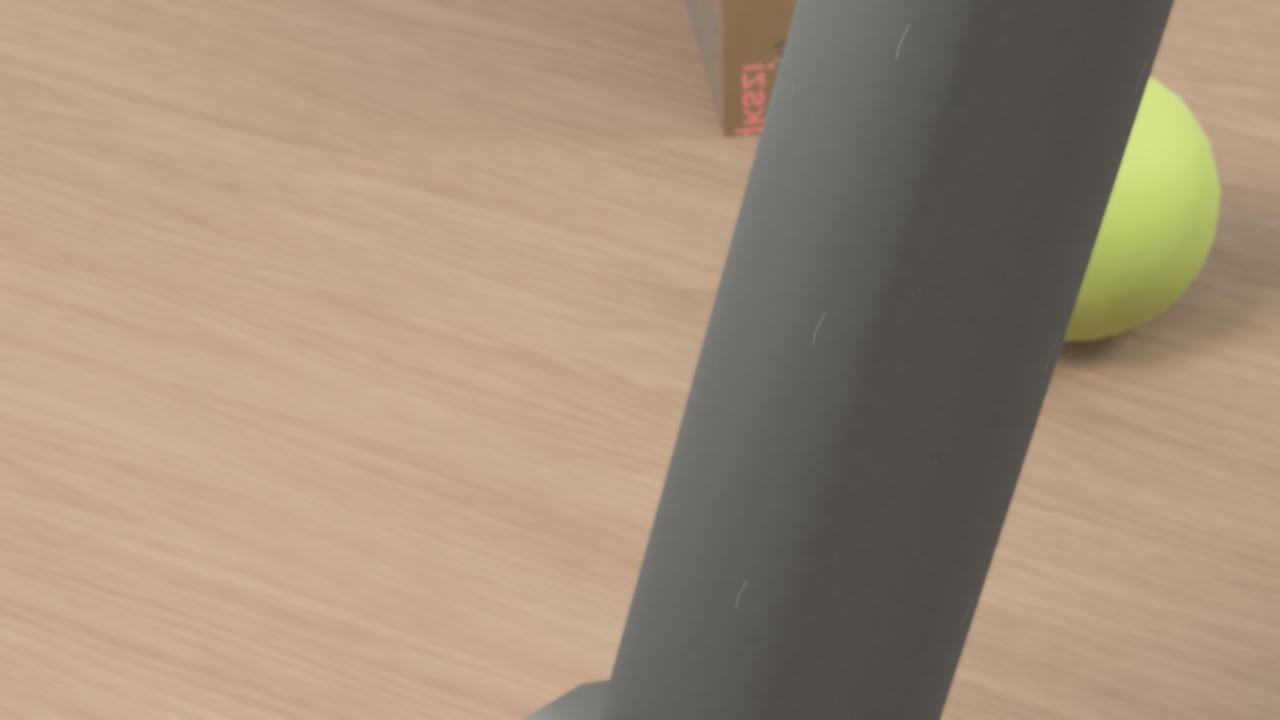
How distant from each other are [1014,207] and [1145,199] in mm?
421

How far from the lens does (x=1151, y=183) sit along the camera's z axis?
97.6 cm

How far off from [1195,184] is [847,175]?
440 millimetres

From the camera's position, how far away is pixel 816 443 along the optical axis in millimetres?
581

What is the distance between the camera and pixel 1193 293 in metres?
1.040

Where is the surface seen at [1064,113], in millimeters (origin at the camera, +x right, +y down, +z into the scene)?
(67, -39, 557)

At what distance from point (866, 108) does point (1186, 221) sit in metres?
0.441

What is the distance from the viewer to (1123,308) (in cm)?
99.0

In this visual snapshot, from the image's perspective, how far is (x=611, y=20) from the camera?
116.3 centimetres

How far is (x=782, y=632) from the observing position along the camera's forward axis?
0.595 metres

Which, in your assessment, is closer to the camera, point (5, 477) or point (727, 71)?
point (5, 477)

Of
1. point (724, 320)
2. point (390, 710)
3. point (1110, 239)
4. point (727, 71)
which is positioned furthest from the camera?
point (727, 71)

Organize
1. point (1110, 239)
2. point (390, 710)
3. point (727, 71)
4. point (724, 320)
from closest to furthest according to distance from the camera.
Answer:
point (724, 320) < point (390, 710) < point (1110, 239) < point (727, 71)

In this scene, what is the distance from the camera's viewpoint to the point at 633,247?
106.5cm

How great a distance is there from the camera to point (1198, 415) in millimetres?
996

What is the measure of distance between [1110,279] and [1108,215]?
1.9 cm

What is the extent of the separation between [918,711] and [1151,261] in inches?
15.41

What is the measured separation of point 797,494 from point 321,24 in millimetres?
609

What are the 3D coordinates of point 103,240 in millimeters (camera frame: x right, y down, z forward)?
(-163, -36, 1075)

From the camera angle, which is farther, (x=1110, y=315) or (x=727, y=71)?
(x=727, y=71)

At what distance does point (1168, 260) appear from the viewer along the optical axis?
98.5cm

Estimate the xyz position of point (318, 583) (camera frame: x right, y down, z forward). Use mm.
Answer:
(-86, 60, 950)
